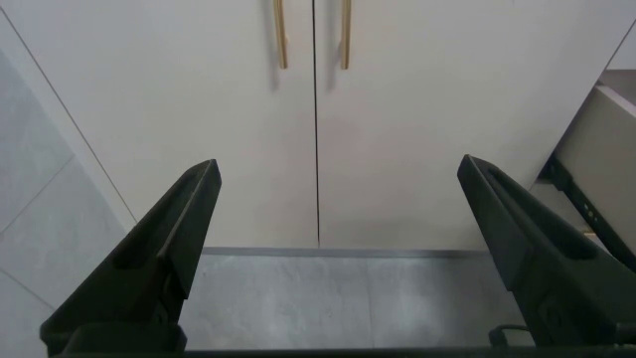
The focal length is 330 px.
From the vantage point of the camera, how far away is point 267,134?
49.6 centimetres

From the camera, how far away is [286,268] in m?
0.823

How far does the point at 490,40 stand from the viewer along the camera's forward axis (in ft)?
1.274

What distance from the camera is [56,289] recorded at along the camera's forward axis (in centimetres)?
50.5

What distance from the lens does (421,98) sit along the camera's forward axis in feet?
1.474

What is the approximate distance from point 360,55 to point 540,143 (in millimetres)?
329

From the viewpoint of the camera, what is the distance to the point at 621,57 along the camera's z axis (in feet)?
1.322

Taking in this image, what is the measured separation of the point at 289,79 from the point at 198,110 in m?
0.143

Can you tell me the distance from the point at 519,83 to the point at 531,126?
0.289 feet

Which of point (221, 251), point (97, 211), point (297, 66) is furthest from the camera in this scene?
point (221, 251)

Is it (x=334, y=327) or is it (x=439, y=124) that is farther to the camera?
(x=334, y=327)

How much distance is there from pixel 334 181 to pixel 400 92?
19.6 centimetres

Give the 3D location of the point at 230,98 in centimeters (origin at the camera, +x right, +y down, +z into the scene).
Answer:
(-12.0, -11.7, 45.1)

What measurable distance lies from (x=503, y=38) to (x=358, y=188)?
31.0cm

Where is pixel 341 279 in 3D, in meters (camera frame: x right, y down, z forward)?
(0.062, 0.238, 0.797)

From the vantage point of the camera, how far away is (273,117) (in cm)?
47.5

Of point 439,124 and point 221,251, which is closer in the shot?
point 439,124

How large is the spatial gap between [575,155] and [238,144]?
0.518 metres

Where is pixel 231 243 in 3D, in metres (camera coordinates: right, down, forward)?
(-0.188, 0.132, 0.714)

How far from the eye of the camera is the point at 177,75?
1.396 feet

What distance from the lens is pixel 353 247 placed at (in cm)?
72.8

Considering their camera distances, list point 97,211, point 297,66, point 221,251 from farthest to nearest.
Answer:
point 221,251, point 97,211, point 297,66

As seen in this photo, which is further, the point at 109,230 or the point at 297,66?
the point at 109,230
